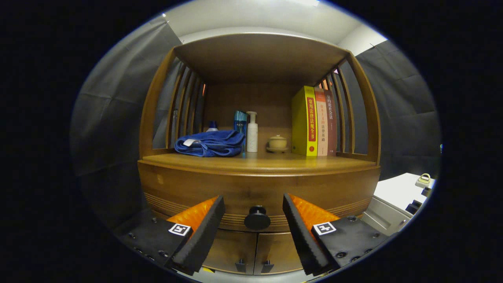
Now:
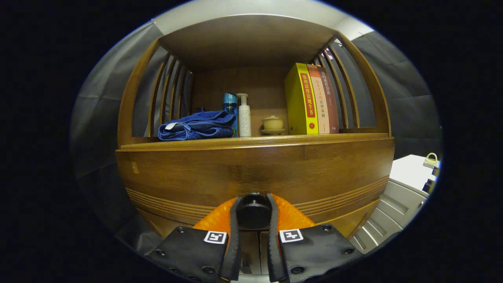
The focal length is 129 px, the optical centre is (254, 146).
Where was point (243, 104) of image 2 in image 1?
[252, 122]
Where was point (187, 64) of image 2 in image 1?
[201, 76]
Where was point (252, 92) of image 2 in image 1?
[261, 108]
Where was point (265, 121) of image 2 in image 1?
[270, 140]
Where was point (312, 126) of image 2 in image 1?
[311, 149]
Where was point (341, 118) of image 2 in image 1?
[339, 141]
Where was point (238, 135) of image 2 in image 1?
[245, 151]
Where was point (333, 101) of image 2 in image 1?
[334, 125]
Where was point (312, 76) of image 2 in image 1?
[317, 100]
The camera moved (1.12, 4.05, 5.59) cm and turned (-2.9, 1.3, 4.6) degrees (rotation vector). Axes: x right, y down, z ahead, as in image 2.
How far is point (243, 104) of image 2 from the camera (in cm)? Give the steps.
Match in image 1: (252, 122)
Lens distortion: too large to triangulate
Estimated depth ≈ 47.3 cm
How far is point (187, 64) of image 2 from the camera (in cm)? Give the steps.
Match in image 1: (201, 76)
Lens distortion: too large to triangulate
Estimated depth ≈ 39.0 cm
